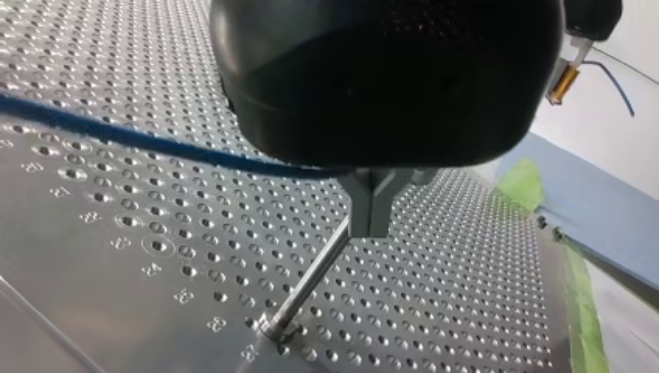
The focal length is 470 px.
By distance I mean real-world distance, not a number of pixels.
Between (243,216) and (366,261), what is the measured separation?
0.094 m

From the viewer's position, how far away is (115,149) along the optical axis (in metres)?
0.281

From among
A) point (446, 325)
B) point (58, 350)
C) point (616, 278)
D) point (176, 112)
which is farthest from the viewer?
point (616, 278)

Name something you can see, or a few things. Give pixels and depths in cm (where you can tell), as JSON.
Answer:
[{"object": "blue cable", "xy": [156, 140]}, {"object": "thin upright post", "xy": [311, 275], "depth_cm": 21.6}]

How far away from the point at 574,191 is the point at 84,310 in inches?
39.21

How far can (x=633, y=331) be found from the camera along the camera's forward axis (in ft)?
1.859

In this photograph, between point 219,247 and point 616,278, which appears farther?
point 616,278

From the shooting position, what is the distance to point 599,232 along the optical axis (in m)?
0.841

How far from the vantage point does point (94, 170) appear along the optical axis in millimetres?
254

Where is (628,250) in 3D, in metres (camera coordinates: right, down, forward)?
(0.510, 0.086, 0.823)

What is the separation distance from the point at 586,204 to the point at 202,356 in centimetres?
93.4

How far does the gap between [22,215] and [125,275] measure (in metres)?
0.050

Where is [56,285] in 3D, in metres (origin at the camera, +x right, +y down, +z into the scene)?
(-0.108, 0.033, 0.185)

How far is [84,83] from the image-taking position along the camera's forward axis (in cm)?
32.8

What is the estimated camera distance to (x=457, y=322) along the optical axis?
34.2cm

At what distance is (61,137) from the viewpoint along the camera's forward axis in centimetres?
26.2

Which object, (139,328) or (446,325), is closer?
(139,328)

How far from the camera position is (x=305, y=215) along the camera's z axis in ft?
1.129
